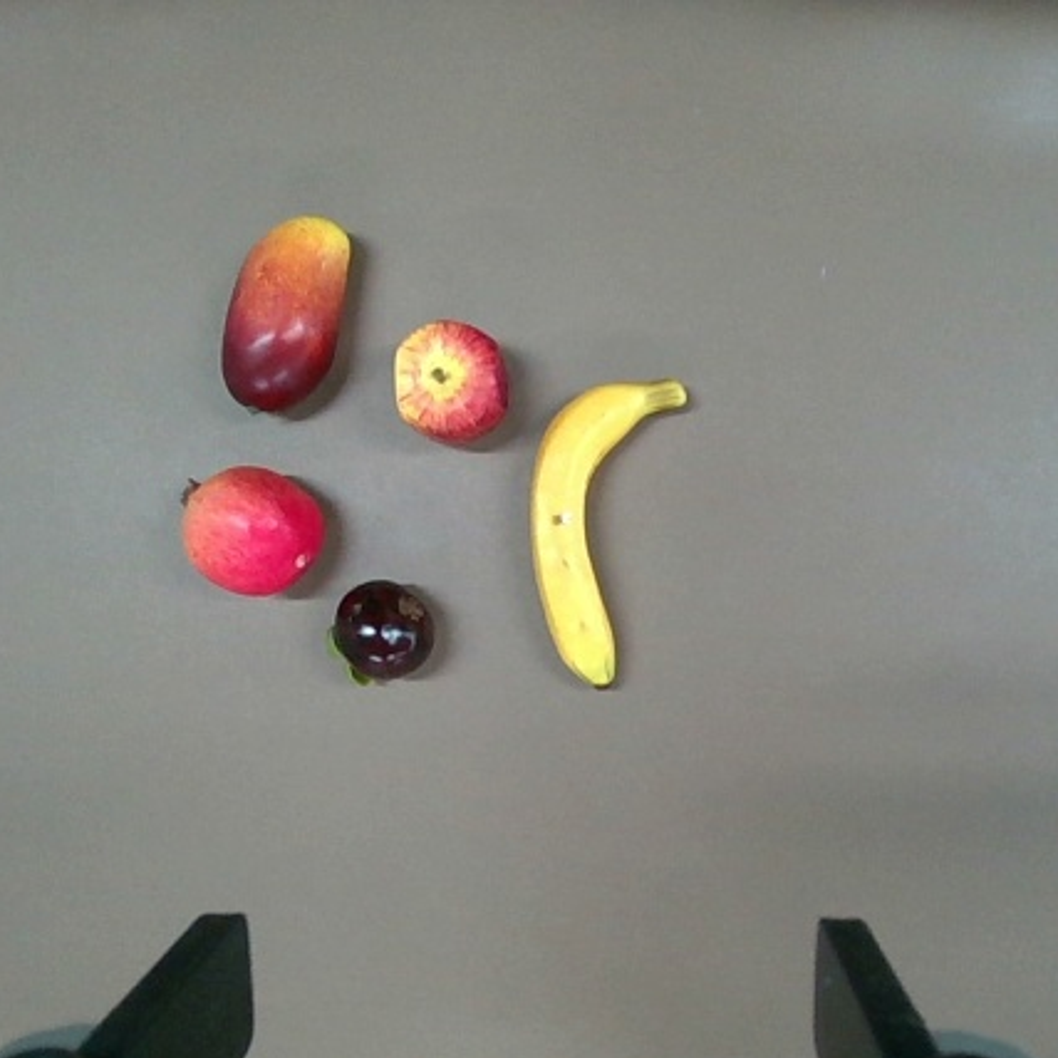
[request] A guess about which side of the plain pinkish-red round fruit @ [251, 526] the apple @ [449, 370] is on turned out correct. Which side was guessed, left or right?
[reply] right
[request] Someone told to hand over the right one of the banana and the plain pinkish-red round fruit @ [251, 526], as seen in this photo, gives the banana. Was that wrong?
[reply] no
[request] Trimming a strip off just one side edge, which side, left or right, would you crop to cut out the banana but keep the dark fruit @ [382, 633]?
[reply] right
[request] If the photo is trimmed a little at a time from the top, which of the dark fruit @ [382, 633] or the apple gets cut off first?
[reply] the apple
